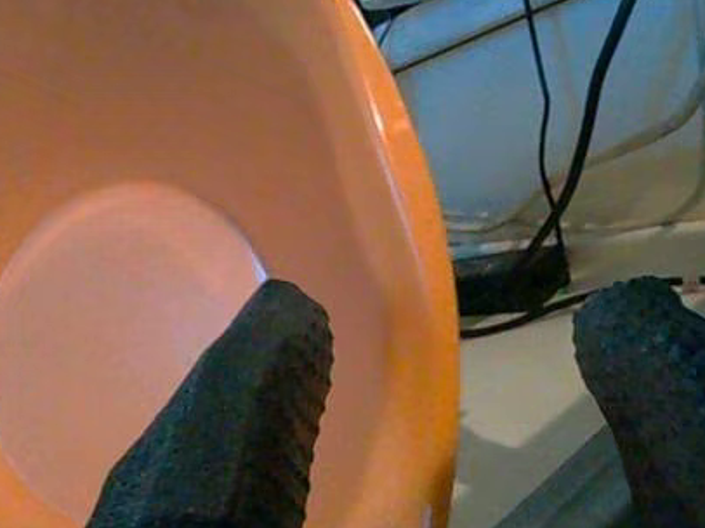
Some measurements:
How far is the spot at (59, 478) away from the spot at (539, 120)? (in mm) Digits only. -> 358
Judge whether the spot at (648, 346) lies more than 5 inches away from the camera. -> no
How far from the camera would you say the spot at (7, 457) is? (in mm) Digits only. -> 203
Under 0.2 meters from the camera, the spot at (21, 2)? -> yes
